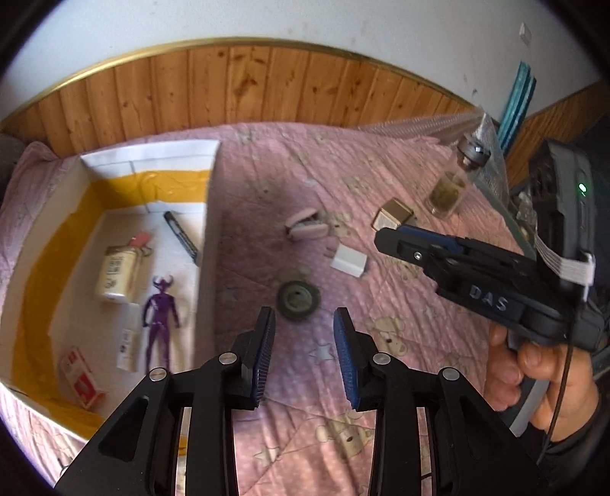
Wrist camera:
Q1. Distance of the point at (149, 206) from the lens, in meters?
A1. 0.296m

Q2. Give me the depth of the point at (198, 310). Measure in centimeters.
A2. 13.9cm

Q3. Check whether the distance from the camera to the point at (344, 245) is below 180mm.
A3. No

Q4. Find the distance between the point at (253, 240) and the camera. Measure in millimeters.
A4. 315mm

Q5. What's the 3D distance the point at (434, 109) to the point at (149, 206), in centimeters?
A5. 82.4cm

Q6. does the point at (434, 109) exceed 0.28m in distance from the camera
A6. Yes

